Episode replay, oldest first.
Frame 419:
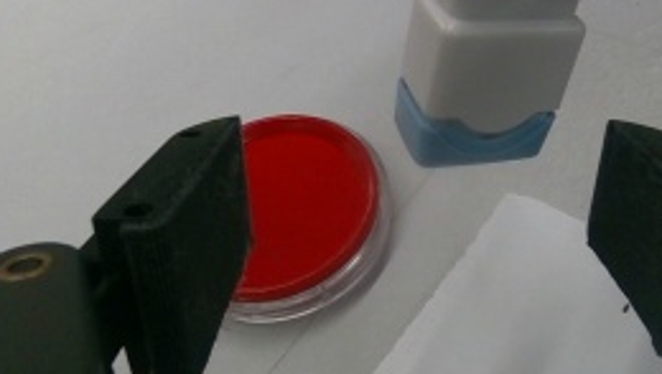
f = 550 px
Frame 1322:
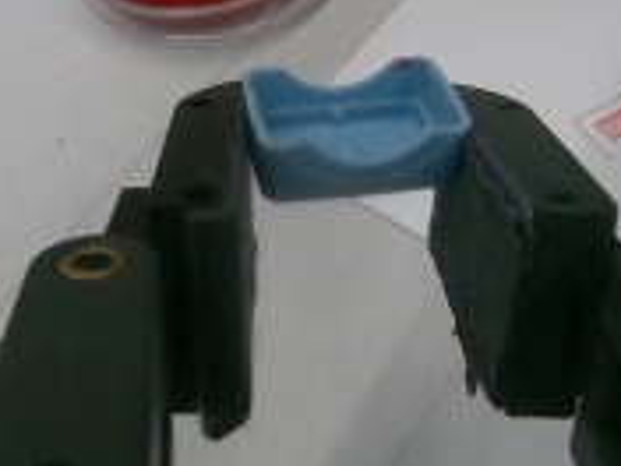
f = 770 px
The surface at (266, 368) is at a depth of 15.9 centimetres.
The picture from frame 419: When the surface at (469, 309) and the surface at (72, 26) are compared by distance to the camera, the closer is the surface at (469, 309).
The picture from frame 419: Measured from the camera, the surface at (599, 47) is 22.4 centimetres away.
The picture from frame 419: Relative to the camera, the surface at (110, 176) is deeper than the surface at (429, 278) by 6.0 centimetres.
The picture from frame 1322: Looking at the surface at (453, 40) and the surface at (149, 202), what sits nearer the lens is the surface at (149, 202).
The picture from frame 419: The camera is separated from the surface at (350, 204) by 18.7 centimetres.
